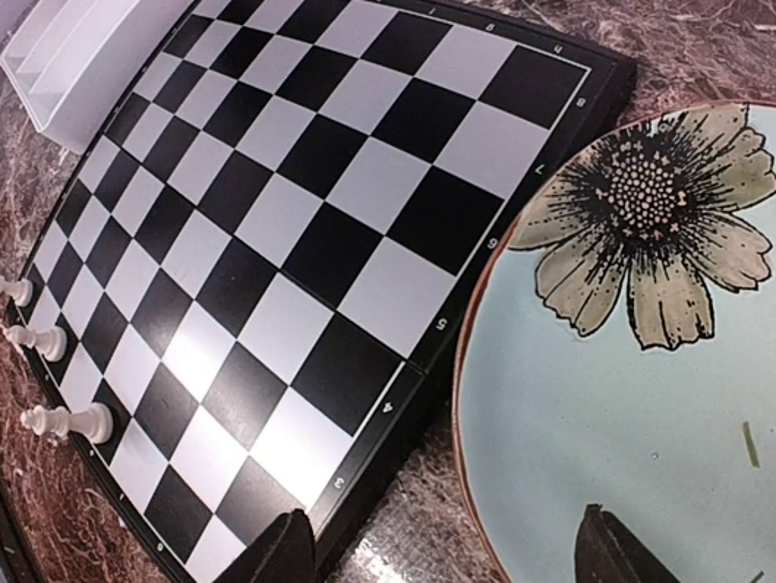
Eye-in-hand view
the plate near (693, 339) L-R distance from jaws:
right by 8 centimetres
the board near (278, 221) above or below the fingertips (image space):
above
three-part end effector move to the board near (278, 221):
left by 7 centimetres; up by 3 centimetres; forward by 12 centimetres
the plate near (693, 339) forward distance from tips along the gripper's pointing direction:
6 centimetres
